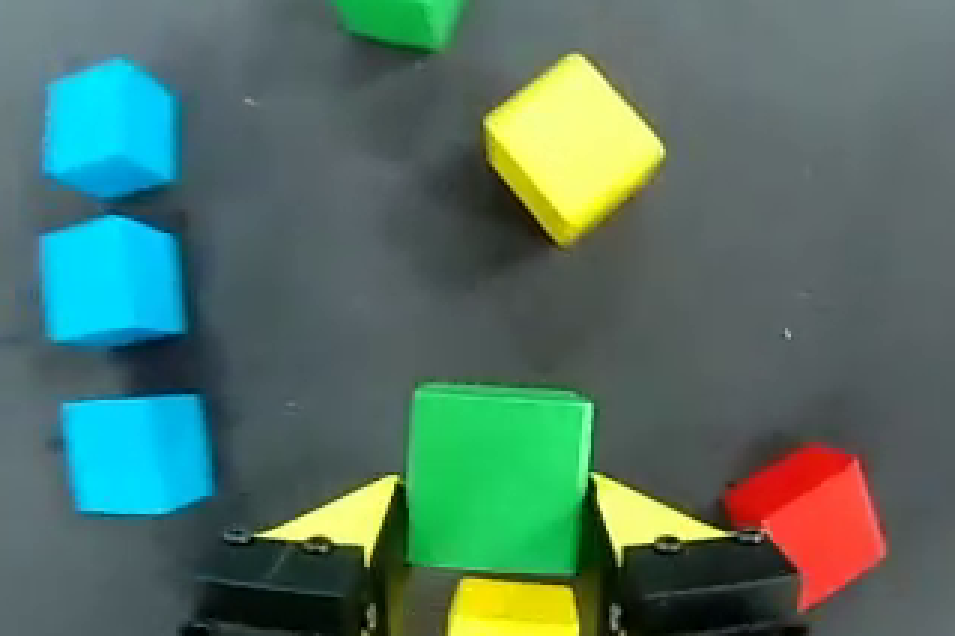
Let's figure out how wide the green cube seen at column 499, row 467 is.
32 millimetres
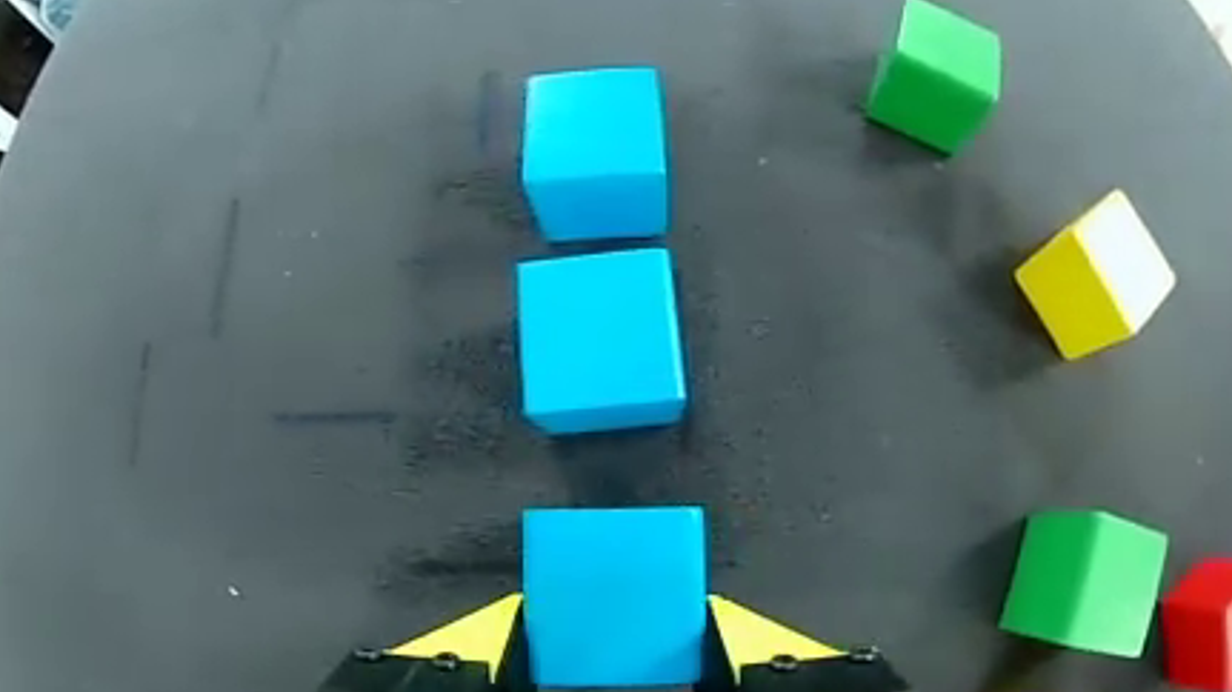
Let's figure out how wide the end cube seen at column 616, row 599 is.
32 millimetres
